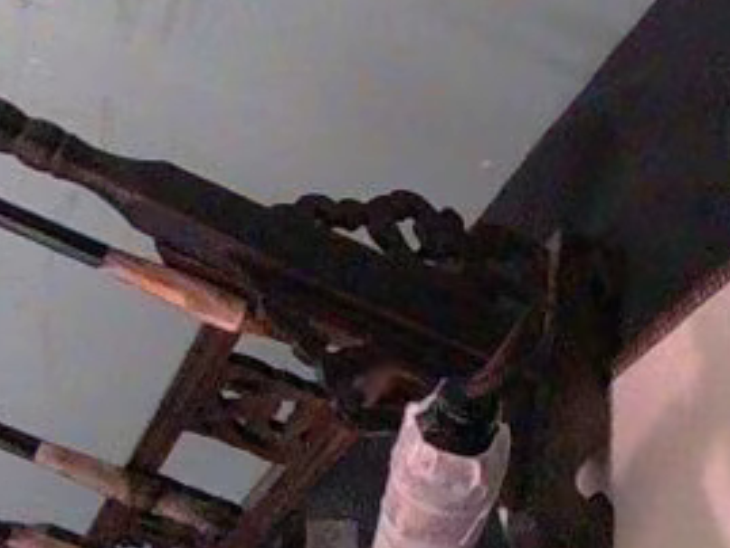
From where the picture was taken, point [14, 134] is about 0.257 metres away.
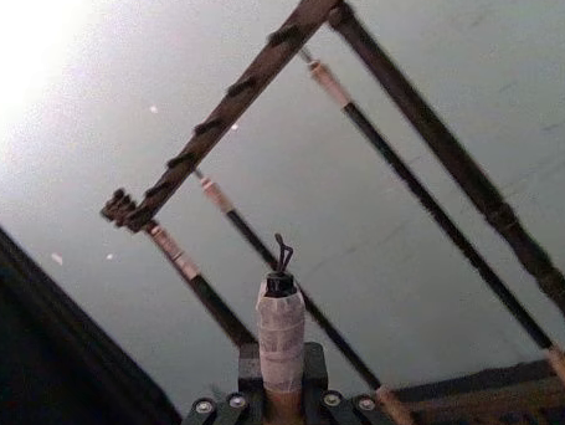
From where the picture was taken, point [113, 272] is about 0.856 metres away.
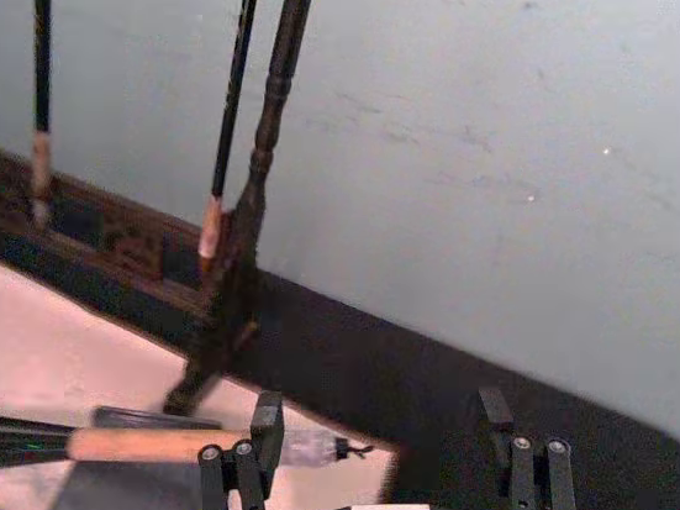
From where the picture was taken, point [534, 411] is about 0.394 metres away.
